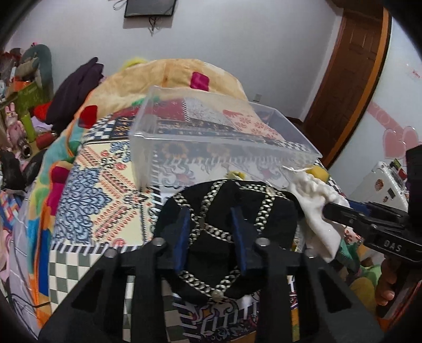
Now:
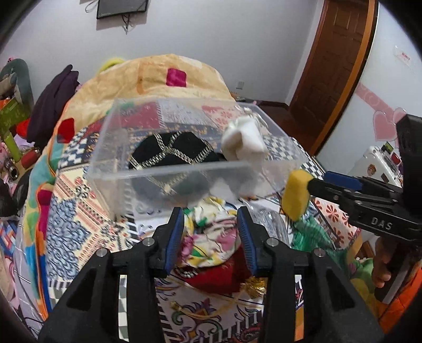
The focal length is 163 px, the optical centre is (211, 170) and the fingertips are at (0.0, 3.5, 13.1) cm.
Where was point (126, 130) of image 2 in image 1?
[156, 117]
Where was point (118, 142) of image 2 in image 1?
[148, 124]
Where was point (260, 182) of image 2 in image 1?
[277, 176]
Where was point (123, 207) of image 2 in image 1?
[150, 179]
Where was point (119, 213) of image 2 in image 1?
[145, 184]
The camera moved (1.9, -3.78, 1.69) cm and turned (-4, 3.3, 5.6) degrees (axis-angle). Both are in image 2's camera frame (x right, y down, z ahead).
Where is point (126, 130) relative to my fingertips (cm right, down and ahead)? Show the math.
Same point in image 1: (156, 117)
Lens distortion: large, but it mostly cancels out here
With the camera's turn undone = (156, 117) rotated by (4, -3.3, -5.6) degrees = (138, 109)
Disparity in y = 109 - 130 = -21 px
Pixels from centre = 109 - 170 = -61 px
Depth = (focal length × move down - pixels from centre × move ahead) / disparity = (163 × (-3.78) - (-61) × 1.69) / (-21) = (-616.14 - (-103.09)) / (-21) = -513.05 / (-21) = 24.4 cm
Right of the camera ≈ -14.4 cm
Down from the camera ≈ -6.7 cm
Offset = (right, down, depth) - fingertips = (-14.4, -6.7, 24.4) - (0.0, 3.5, 13.1) = (-14.4, -10.2, 11.3) cm
Would closing now pinch that exact spot? no
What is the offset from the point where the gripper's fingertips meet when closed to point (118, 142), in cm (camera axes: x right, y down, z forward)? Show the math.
Same point in image 1: (148, 124)
Lens distortion: large, but it mostly cancels out here
With the camera's turn undone = (148, 124) rotated by (4, -3.3, -5.6) degrees = (130, 117)
Disparity in y = 117 - 142 = -25 px
Pixels from centre = 117 - 170 = -53 px
Depth = (focal length × move down - pixels from centre × move ahead) / disparity = (163 × (-3.78) - (-53) × 1.69) / (-25) = (-616.14 - (-89.57)) / (-25) = -526.57 / (-25) = 21.1 cm
Right of the camera ≈ -14.0 cm
Down from the camera ≈ -4.2 cm
Offset = (right, down, depth) - fingertips = (-14.0, -4.2, 21.1) - (0.0, 3.5, 13.1) = (-14.0, -7.7, 8.0) cm
Would closing now pinch that exact spot? no
